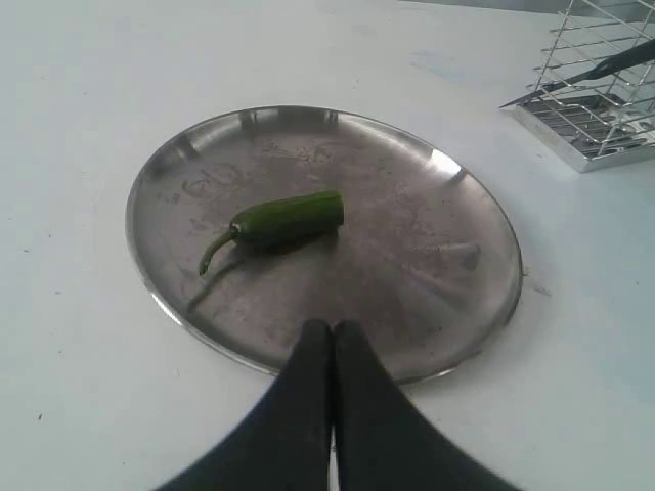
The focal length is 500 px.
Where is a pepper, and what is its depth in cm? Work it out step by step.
Location: (288, 217)
Opposite edges: (210, 246), (343, 202)
Size in pixels = √((343 - 210)² + (246 - 202)²) = 140 px
Physical size ≈ 9.0 cm
Distance from the camera = focal length × physical size / size in pixels = 500 × 9.0 / 140 = 32.1 cm
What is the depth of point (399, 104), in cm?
50.0
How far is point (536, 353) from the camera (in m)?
0.298
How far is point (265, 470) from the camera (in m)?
0.063
